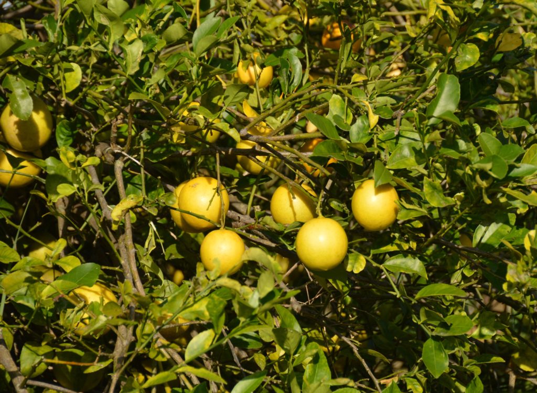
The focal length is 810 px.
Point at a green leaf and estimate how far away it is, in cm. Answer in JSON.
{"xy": [440, 290], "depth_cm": 105.2}
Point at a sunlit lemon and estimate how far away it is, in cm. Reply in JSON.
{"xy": [375, 205], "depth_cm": 105.0}
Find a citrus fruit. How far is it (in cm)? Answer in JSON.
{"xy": [321, 244], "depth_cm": 103.3}
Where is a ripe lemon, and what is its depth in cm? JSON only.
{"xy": [203, 202], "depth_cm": 112.0}
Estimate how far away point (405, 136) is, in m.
1.108
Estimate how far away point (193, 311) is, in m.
0.909
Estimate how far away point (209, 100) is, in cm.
112.7
